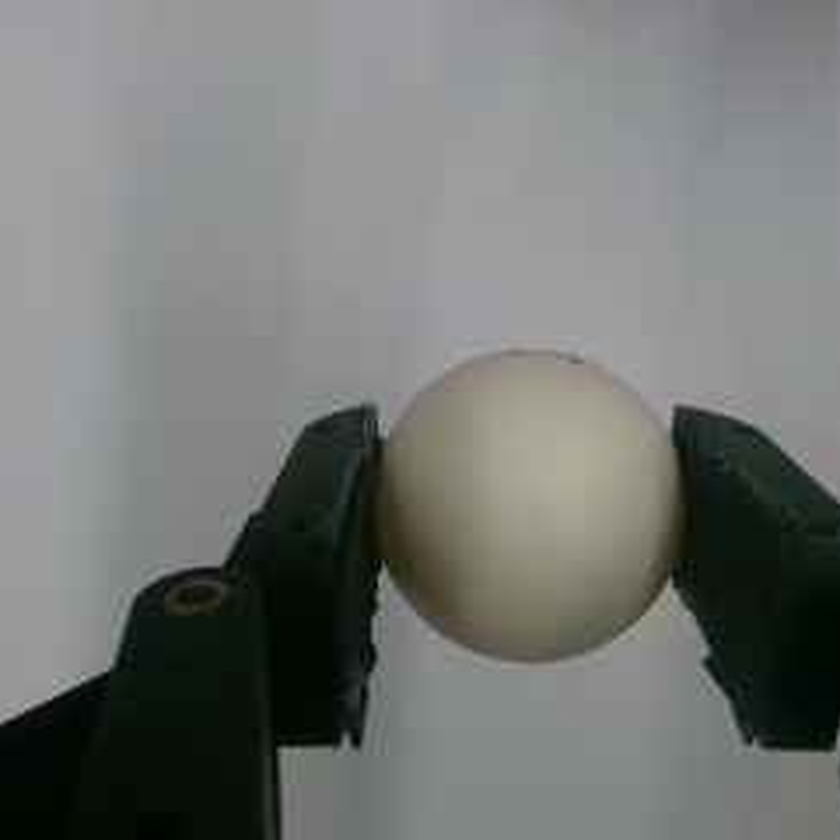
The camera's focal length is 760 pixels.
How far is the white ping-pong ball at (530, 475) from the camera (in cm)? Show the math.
True size ≈ 3.4 cm
Edge pixels: (530, 351), (530, 659)
Apparent size = 659 - 351 = 308 px
Depth = focal length · true size / apparent size = 760 · 3.4 / 308 = 8.4 cm
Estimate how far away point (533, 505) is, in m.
0.076
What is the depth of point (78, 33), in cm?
29.5
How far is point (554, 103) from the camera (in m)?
0.269
